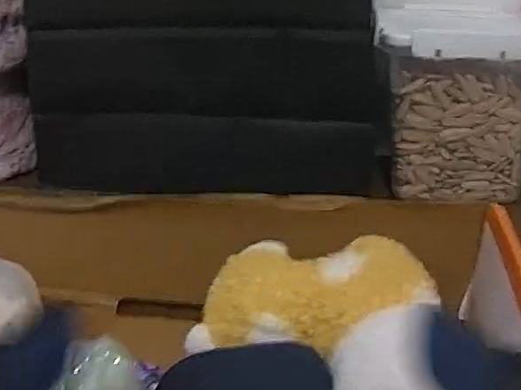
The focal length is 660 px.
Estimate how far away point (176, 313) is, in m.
0.35
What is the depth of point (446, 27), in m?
0.43
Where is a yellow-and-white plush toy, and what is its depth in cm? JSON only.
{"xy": [265, 295], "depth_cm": 28.2}
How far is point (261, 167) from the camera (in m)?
0.47
